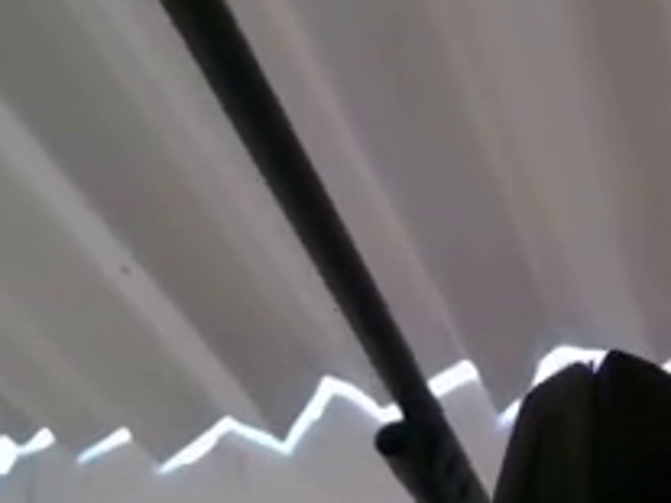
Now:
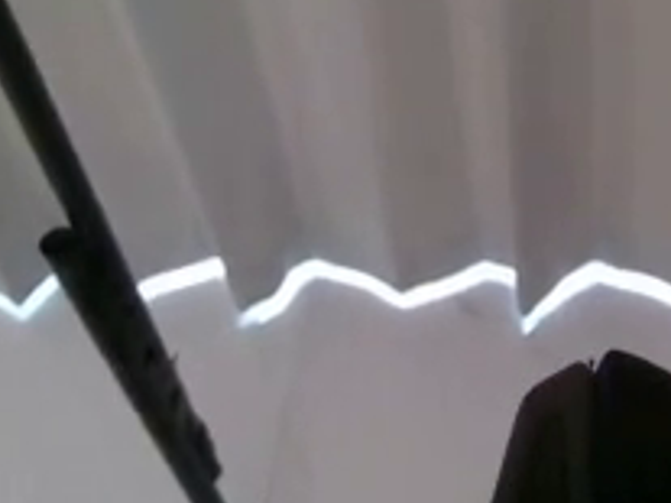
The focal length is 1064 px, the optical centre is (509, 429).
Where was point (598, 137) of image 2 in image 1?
out of view
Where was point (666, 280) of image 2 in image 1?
out of view
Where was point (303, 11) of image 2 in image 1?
[530, 107]
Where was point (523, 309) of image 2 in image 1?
out of view
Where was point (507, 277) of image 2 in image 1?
out of view
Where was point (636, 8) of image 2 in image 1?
out of view
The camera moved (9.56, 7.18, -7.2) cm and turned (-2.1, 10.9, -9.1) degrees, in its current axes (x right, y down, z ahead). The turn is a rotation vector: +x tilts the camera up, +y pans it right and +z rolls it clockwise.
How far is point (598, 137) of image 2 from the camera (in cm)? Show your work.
In image 1: out of view, so can't triangulate
Depth by eye ≈ 130.6 cm
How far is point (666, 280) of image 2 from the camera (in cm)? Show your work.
In image 1: out of view, so can't triangulate
Depth by eye ≈ 149.2 cm
